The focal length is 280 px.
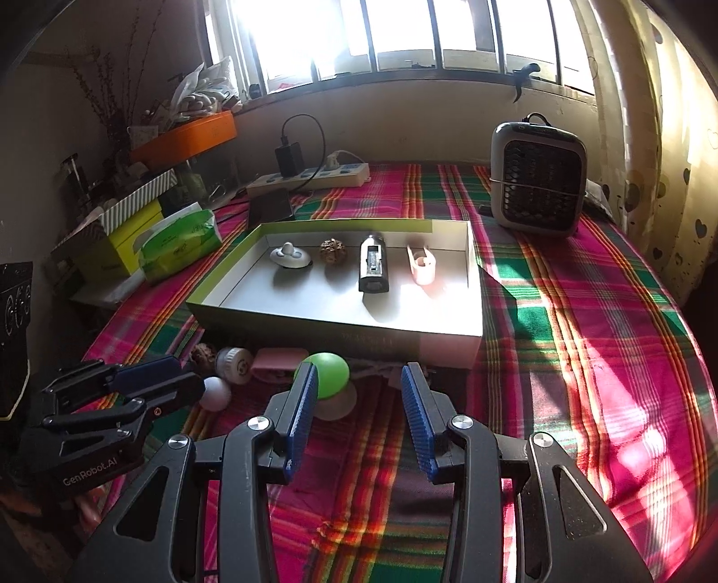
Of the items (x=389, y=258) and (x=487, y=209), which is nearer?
(x=389, y=258)

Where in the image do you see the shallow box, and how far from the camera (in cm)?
[448, 334], 15.4 cm

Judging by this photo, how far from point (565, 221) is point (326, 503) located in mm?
349

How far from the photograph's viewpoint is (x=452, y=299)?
22.4 centimetres

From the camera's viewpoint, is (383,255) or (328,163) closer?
(383,255)

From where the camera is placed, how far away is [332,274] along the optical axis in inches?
10.77

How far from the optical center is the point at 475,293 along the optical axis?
18.0 cm

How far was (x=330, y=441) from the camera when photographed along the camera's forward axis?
153 mm

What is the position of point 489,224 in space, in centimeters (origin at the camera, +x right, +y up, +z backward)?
(16.7, 9.6, -30.9)

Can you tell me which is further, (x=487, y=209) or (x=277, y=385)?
(x=487, y=209)

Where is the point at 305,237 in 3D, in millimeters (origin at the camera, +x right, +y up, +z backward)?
(-60, 75, -313)

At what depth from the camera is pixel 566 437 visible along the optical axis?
4.70 inches

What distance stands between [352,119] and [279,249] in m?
0.434

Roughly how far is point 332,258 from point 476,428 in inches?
8.70

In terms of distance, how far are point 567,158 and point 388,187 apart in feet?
0.997

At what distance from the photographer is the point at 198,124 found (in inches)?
16.76

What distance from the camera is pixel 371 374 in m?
0.185

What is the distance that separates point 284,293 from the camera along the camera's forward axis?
26.3 cm
